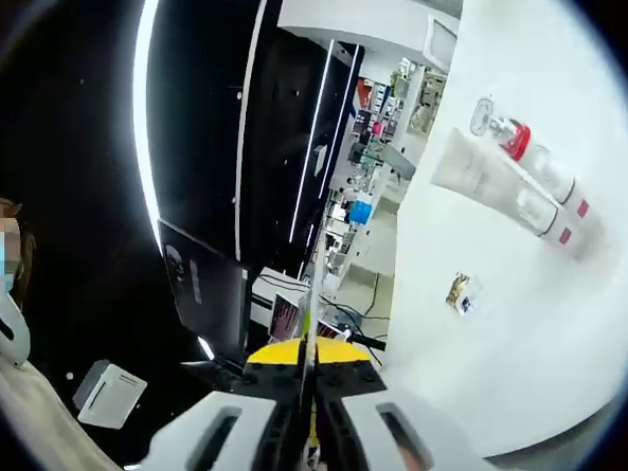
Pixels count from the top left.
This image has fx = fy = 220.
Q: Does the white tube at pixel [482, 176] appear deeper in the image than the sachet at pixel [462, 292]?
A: No.
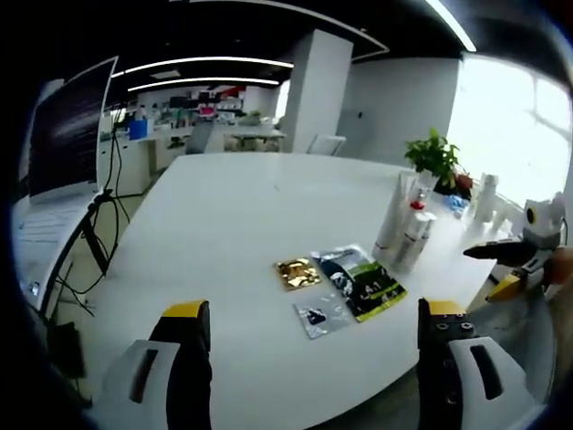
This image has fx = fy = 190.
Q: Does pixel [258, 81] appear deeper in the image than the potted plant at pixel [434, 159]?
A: Yes.
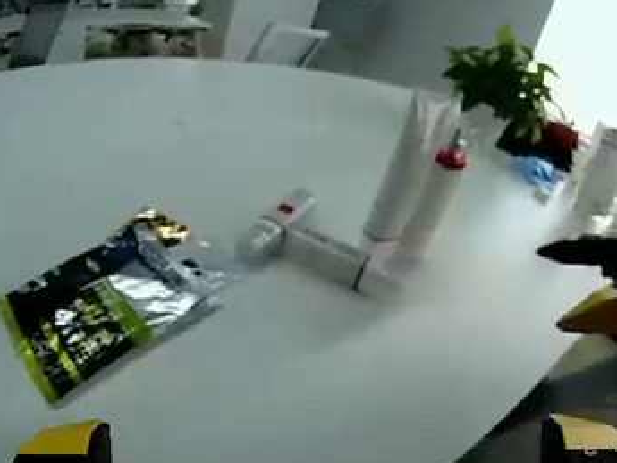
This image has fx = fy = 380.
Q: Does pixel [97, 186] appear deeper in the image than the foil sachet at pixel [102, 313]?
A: Yes.
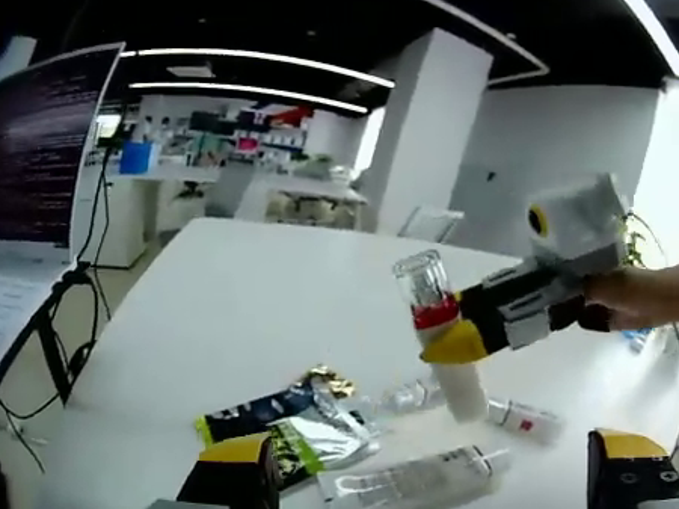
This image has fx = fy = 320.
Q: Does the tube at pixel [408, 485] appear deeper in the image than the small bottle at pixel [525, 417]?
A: No.
